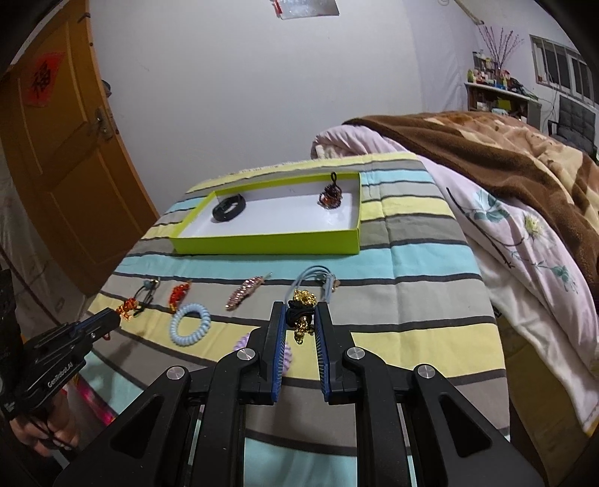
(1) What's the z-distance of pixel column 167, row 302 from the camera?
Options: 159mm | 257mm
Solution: 257mm
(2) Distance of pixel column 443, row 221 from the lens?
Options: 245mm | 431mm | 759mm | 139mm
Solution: 245mm
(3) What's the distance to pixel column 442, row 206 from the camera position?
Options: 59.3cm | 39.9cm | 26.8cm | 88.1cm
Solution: 26.8cm
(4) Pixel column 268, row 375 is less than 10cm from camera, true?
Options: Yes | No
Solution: Yes
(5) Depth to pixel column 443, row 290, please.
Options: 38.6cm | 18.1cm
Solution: 18.1cm
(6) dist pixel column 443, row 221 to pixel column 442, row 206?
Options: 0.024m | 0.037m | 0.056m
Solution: 0.037m
